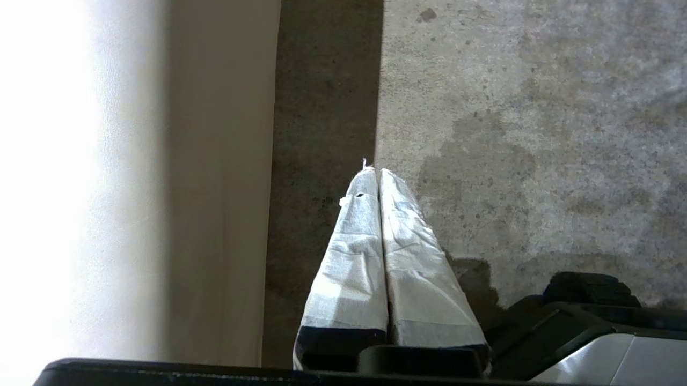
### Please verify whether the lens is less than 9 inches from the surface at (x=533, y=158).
no

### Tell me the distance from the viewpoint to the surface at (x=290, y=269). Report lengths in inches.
22.6 inches

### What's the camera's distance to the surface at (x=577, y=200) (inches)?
21.7 inches

